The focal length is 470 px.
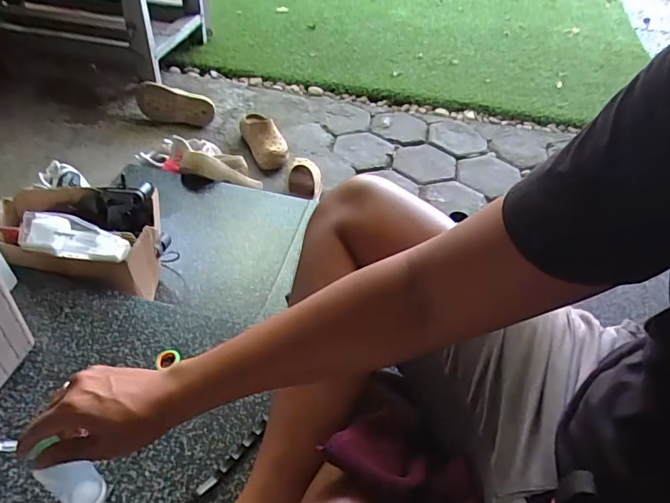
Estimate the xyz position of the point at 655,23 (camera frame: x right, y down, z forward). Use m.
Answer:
(1.393, -0.996, 2.226)

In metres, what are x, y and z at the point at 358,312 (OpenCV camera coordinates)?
(0.019, 0.052, 0.393)

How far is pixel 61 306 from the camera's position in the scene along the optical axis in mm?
692

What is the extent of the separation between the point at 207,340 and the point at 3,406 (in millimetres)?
276

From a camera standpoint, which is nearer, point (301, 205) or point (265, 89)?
point (301, 205)

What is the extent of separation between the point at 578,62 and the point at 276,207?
1513 mm

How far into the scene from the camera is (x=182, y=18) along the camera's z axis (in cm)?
207.2

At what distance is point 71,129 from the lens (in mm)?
1458

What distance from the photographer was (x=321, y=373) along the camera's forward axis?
41.9cm

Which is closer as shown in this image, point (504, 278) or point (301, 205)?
point (504, 278)

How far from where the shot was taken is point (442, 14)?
2139mm

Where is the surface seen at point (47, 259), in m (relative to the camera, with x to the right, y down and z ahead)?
(-0.463, 0.013, 0.712)

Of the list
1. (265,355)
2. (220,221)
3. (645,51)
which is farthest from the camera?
(645,51)

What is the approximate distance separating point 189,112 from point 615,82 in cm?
158.6

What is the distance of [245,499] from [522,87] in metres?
1.768

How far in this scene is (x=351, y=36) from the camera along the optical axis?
6.776 ft

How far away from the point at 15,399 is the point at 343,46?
185.5 centimetres

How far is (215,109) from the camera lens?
1630 mm

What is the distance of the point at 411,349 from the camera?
0.404 meters

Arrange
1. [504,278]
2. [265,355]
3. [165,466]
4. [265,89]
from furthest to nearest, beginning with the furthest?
[265,89]
[165,466]
[265,355]
[504,278]

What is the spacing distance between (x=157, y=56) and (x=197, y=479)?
1.661m

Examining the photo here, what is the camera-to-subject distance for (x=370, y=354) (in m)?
0.407

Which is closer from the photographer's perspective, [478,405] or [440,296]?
[440,296]
